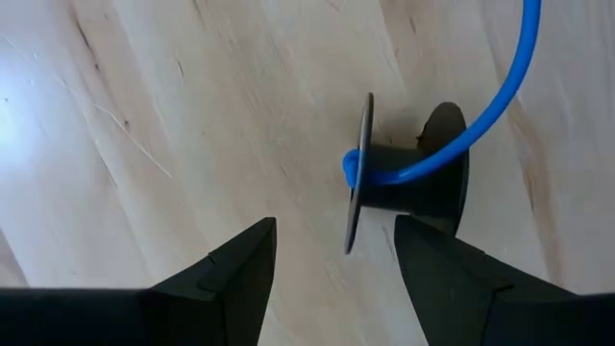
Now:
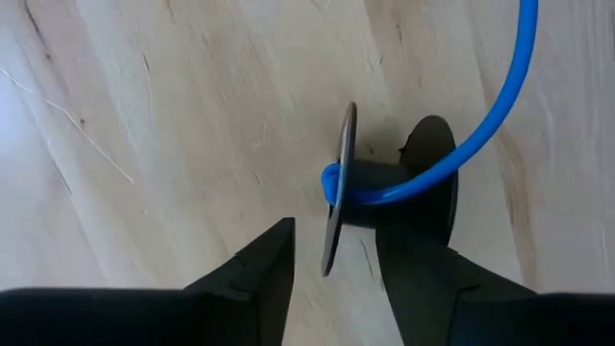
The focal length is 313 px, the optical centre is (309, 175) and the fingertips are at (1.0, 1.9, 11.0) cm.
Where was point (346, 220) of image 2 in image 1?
[365, 201]
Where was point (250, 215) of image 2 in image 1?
[276, 205]
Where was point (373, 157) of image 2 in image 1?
[391, 144]
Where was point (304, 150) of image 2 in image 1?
[325, 141]
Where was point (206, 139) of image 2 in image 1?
[234, 136]
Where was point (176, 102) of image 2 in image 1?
[207, 103]
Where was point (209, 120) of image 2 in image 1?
[238, 118]
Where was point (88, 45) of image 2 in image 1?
[130, 55]
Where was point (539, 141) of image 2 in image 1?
[556, 124]
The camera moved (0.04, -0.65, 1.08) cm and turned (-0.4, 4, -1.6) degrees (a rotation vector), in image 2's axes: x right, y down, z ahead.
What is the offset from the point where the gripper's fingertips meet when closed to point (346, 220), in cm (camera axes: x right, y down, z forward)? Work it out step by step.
Same point in image 1: (365, 201)
Lens distortion: small
Corrected for the turn = (365, 201) rotated by (0.4, -4, 1.6) degrees = (342, 200)
Shift in y = 200 - 220 = -20 px
Pixels from centre = 200 - 175 = 25 px
Depth = (focal length * move down - pixels from centre * move ahead) / shift = (313 * (-0.65) - 25 * 1.08) / (-20) = (-203.45 - 27) / (-20) = -230.45 / (-20) = 11.5 cm
Right of the camera = (x - centre x) * depth / focal length = (346 - 309) * 11.5 / 313 = 1.4 cm
Down from the camera = (y - centre y) * depth / focal length = (220 - 175) * 11.5 / 313 = 1.7 cm
From the fingertips = (right, down, depth) - fingertips = (1.4, 1.7, 11.5) - (1.0, 1.9, 11.0) = (0.4, -0.2, 0.5) cm
Between the fingers? maybe
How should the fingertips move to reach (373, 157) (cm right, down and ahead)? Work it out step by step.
Same point in image 1: (391, 144)
Lens distortion: small, but the parallax is too slight for a reliable depth
Depth: about 15.6 cm
Right of the camera = (x - centre x) * depth / focal length = (373 - 309) * 15.6 / 313 = 3.2 cm
Down from the camera = (y - centre y) * depth / focal length = (157 - 175) * 15.6 / 313 = -0.9 cm
From the fingertips = (right, down, depth) - fingertips = (3.2, -0.9, 15.6) - (1.0, 1.9, 11.0) = (2.2, -2.8, 4.6) cm
Between the fingers? no
